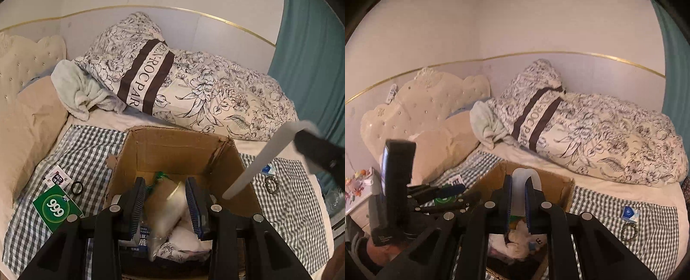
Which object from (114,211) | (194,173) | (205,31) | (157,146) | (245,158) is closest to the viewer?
(114,211)

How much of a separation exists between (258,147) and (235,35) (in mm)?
939

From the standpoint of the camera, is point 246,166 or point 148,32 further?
point 148,32

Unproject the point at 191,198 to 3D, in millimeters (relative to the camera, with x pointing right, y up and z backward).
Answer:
(14, -41, -96)

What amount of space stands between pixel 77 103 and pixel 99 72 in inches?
5.47

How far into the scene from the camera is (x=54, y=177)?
27.7 cm

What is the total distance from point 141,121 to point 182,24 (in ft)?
3.005

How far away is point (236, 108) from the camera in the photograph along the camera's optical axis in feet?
1.716

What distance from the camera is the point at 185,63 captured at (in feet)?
1.749

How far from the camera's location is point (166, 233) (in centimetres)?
19.1

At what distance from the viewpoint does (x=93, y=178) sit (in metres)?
0.326

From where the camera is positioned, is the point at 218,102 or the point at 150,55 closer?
the point at 150,55

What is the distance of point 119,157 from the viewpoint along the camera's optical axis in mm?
221

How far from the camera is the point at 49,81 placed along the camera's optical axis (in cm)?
41.3

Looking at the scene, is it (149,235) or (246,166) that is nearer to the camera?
(149,235)

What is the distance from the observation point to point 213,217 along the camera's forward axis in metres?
0.073

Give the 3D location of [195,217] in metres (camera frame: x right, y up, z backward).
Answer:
(0.015, -0.047, -0.079)

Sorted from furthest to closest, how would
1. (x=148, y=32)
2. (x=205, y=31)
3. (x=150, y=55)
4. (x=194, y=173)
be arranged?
(x=205, y=31), (x=148, y=32), (x=150, y=55), (x=194, y=173)

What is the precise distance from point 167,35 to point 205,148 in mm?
1058

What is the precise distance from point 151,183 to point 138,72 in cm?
34.7

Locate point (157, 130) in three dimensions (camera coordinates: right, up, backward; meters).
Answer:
(-0.030, 0.019, -0.294)

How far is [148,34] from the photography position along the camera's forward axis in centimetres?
57.2
